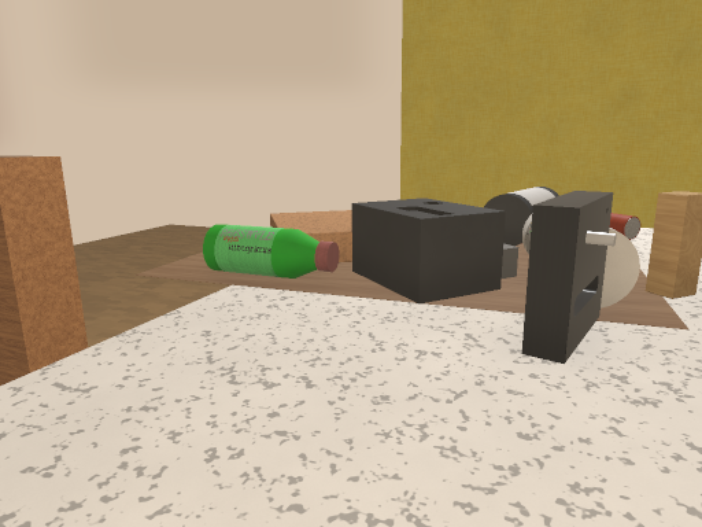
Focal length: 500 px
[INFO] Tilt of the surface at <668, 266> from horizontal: 90 degrees
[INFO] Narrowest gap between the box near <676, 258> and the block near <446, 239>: 5.1 inches
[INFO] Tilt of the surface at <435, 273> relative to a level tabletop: 90 degrees
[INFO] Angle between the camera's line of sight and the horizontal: 14 degrees
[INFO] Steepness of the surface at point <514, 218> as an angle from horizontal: 90 degrees
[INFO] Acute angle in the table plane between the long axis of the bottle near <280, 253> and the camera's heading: 67 degrees
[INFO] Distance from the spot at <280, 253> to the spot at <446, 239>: 6.4 inches
